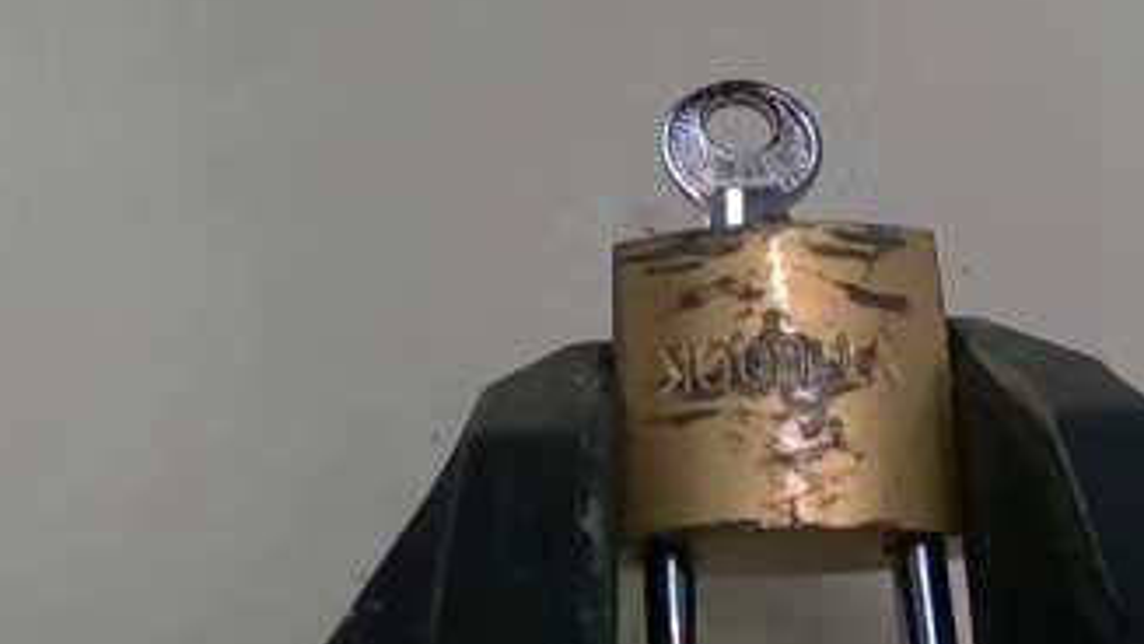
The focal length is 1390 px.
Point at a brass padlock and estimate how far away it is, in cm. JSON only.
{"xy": [781, 386], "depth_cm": 9.1}
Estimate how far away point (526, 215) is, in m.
0.132
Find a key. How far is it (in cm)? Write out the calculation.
Position in the image: (739, 152)
Opposite edges: (662, 154), (820, 154)
Size in the image = 820 - 662 = 158 px
True size ≈ 1.3 cm
Depth = focal length × true size / size in the image = 1390 × 1.3 / 158 = 11.4 cm
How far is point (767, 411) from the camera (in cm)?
9.0
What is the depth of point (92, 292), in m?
0.118
